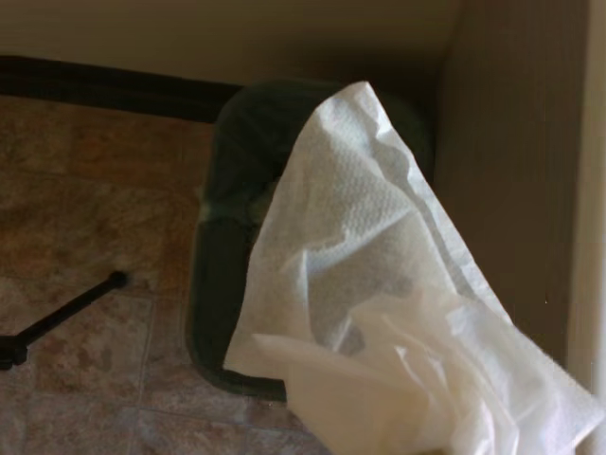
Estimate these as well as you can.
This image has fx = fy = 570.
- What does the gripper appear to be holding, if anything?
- It appears to be holding a crumpled white paper towel or tissue, though the grip itself is hidden.
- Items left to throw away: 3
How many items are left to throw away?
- There are 3 items left to throw away.
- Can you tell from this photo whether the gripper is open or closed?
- No, its jaws aren't clearly visible.
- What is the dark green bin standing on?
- The brown tiled floor.
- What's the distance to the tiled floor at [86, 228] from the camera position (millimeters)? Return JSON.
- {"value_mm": 1067}
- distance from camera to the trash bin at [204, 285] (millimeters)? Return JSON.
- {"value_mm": 675}
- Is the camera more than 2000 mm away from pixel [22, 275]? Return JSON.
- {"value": false}
